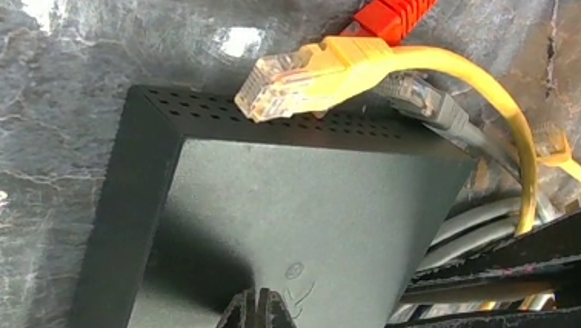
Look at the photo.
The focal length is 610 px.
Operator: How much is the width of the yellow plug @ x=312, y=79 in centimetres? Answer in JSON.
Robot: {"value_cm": 1.5}
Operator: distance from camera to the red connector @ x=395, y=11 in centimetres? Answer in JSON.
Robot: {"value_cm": 14.7}
